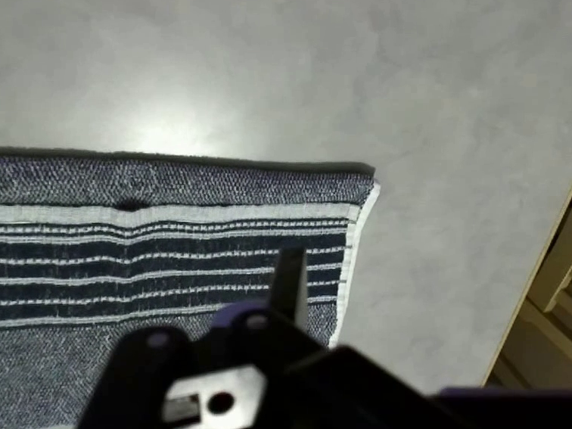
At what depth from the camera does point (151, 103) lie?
1.378 feet

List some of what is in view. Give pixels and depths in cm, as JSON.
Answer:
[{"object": "towel", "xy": [62, 255], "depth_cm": 44.6}]

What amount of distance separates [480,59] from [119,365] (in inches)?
17.59

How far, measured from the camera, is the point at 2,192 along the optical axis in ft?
1.341

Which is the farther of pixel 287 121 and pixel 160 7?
pixel 287 121

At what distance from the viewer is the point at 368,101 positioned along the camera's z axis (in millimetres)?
462

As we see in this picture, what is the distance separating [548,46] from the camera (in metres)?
0.481

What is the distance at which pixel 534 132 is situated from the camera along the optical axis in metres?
0.523

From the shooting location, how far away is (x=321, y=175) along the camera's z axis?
47.1 centimetres

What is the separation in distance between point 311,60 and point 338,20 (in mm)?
36

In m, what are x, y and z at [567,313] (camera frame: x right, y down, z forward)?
(0.536, 0.190, 1.006)

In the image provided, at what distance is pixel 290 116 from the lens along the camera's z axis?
452 millimetres

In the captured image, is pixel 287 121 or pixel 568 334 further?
pixel 568 334

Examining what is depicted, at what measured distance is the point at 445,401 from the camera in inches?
3.61

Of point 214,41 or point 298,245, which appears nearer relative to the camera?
point 214,41

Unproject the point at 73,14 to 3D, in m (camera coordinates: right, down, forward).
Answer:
(-0.137, -0.130, 0.379)

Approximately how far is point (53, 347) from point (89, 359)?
30 mm

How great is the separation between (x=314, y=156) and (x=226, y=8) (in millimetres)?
139
